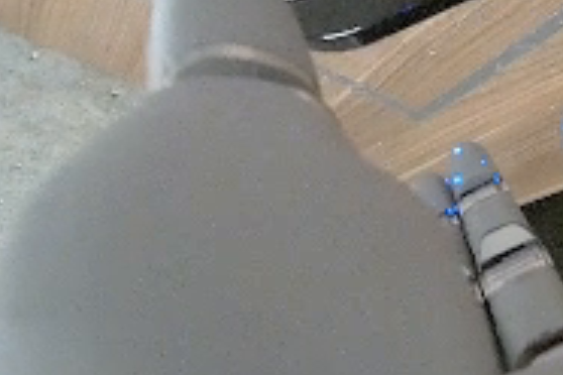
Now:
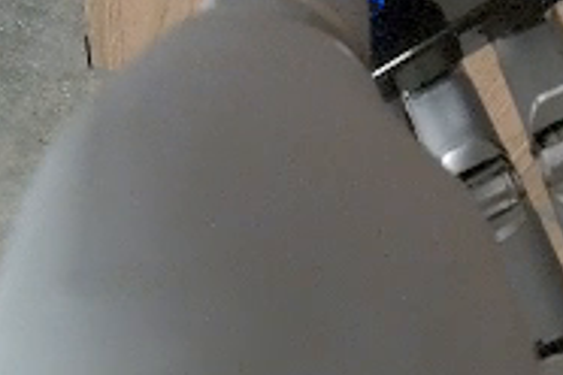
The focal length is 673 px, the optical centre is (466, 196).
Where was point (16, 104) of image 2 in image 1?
out of view
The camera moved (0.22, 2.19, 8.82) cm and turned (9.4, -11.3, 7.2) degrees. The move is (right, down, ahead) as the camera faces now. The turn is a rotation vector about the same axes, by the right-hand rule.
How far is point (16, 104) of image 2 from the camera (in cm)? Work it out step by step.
Match in image 1: out of view, so can't triangulate
Estimated depth ≈ 81.2 cm
